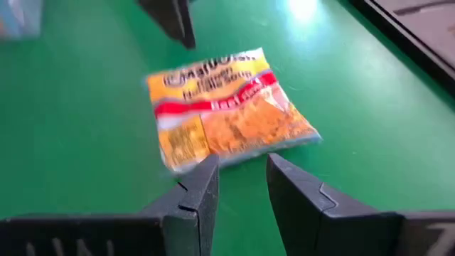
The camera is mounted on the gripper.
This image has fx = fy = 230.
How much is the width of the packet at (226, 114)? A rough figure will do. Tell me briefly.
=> The width of the packet at (226, 114) is 11 cm.
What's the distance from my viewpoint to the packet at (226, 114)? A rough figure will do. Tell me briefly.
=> The packet at (226, 114) is at a depth of 20 cm.
